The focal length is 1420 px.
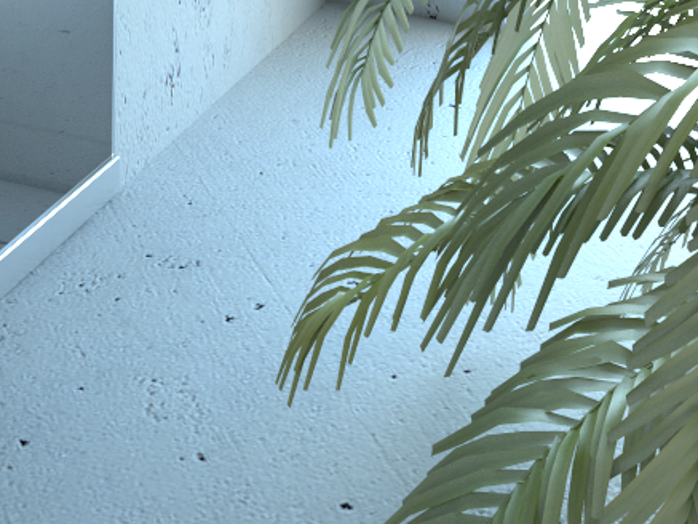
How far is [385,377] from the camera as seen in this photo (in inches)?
65.2

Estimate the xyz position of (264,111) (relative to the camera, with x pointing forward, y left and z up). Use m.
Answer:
(2.33, 0.14, 0.25)

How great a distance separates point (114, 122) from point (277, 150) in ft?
1.05

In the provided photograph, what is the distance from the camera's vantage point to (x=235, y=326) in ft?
5.66

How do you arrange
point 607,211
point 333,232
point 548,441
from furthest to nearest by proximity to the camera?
1. point 333,232
2. point 607,211
3. point 548,441

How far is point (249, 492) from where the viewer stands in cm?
144

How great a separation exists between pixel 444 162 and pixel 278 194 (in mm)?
302

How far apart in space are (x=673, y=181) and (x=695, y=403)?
0.27 meters

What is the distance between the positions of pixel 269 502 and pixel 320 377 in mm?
240

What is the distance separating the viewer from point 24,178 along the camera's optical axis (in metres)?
1.73

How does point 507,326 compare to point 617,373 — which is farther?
point 507,326

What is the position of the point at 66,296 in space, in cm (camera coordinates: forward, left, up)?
(175, 35, -4)

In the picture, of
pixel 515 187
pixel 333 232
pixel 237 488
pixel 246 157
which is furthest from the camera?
pixel 246 157

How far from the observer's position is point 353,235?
1966 millimetres

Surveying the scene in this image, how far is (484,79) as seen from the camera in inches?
60.6

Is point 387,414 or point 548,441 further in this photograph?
point 387,414

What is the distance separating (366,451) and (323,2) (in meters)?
1.51

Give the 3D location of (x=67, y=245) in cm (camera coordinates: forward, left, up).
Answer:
(187, 37, 2)

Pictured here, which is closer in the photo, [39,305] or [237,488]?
[237,488]

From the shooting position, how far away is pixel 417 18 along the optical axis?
2.82 metres

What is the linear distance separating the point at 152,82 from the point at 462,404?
741 mm

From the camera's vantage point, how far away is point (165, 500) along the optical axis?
1.42 m

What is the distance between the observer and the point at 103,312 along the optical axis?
1727 mm
